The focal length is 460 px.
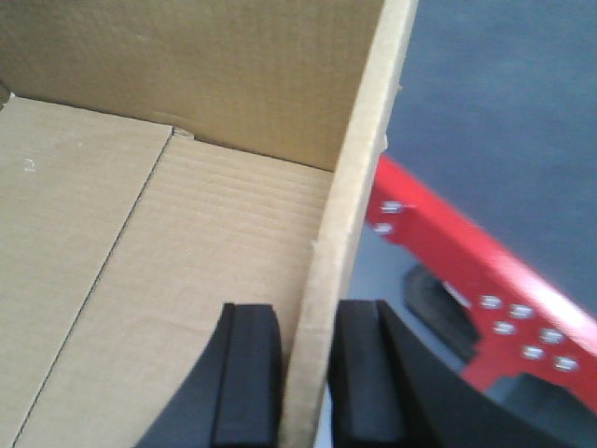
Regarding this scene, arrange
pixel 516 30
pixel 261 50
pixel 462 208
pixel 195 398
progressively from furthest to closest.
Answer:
pixel 516 30
pixel 462 208
pixel 261 50
pixel 195 398

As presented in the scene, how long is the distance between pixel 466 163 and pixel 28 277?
0.460 meters

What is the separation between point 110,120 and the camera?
0.350m

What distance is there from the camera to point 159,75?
0.293 m

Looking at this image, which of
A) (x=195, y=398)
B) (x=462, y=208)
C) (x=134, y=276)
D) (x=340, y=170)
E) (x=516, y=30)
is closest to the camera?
(x=195, y=398)

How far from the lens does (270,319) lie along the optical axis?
98 millimetres

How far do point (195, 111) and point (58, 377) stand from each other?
186 mm

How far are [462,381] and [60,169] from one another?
33.1cm

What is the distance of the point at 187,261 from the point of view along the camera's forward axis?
299 mm

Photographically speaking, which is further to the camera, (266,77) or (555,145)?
(555,145)

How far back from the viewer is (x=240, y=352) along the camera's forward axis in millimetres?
88

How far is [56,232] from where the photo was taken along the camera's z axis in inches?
12.36

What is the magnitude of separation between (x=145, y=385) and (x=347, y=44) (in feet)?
0.708

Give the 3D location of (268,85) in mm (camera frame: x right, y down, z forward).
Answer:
(-17, -71, 265)

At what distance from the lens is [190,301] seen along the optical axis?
0.939ft

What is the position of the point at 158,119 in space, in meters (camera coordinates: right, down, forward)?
(-0.103, -0.066, 0.341)

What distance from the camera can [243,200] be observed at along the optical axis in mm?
316

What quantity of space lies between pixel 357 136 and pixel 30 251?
0.278 meters

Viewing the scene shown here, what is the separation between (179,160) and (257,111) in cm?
7.8

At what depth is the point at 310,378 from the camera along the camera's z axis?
0.086m

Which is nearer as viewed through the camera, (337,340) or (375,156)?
(337,340)

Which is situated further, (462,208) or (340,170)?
(462,208)

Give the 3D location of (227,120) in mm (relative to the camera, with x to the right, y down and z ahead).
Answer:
(-48, -60, 314)
